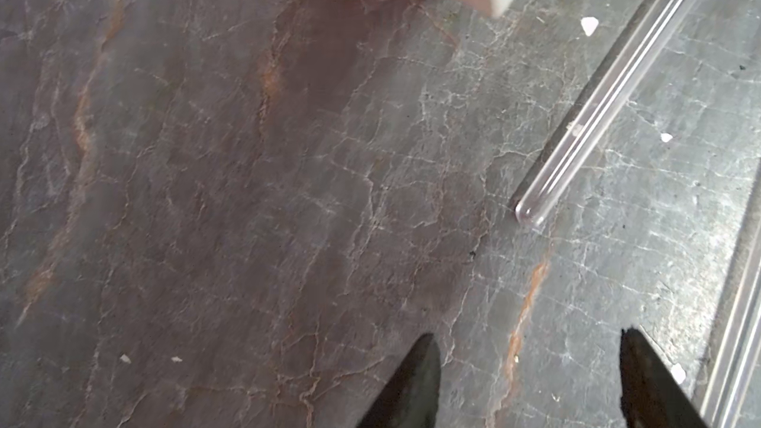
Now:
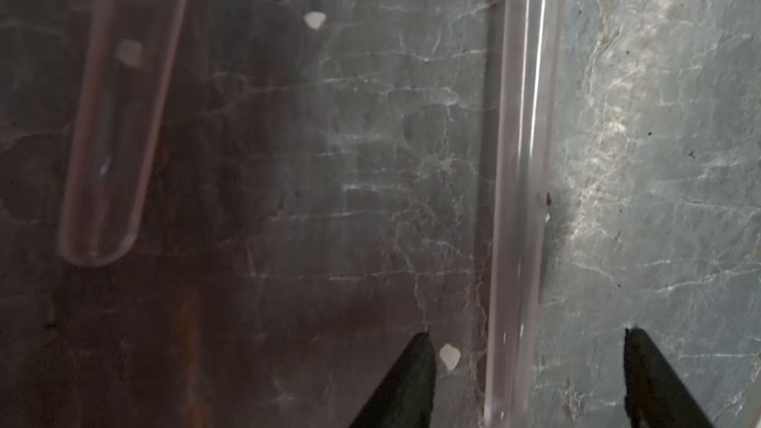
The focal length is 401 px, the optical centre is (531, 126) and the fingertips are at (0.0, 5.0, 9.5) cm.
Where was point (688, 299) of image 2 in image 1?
out of view
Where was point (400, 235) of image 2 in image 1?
[672, 275]
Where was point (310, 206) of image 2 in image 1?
[628, 236]
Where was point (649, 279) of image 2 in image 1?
out of view
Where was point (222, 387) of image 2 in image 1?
[536, 331]
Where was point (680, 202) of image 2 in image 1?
out of view
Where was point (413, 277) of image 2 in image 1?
[671, 305]
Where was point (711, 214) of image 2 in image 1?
out of view
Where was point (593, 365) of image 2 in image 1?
out of view
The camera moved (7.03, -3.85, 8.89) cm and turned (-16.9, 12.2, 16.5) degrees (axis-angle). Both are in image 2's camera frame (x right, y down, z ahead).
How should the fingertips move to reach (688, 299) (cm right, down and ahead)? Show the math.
In image 1: out of view, so can't triangulate
Depth by eye: about 13.7 cm
Right of the camera: about 5.4 cm
Down from the camera: about 5.6 cm
From the fingertips = (right, down, depth) - fingertips = (5.4, 5.6, 13.7) - (0.0, 5.0, 9.5) = (5.4, 0.6, 4.2) cm
Is that point where the fingertips would close? no
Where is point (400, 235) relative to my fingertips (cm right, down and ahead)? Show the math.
In image 1: (672, 275)
Lens distortion: small
Corrected for the turn = (672, 275) rotated by (16.9, -12.2, -16.5) degrees = (594, 118)
Shift in x = 594 - 400 = 194 px
Pixels from centre = 594 - 531 = 63 px
Depth = (focal length * move right - pixels from centre * move ahead) / shift = (401 * 7.03 - 63 * 8.89) / 194 = (2819.03 - 560.07) / 194 = 2258.96 / 194 = 11.6 cm
Right of the camera: about -3.8 cm
Down from the camera: about 3.0 cm
From the fingertips = (right, down, depth) - fingertips = (-3.8, 3.0, 11.6) - (0.0, 5.0, 9.5) = (-3.8, -2.0, 2.1) cm
Is that point where the fingertips would close? no
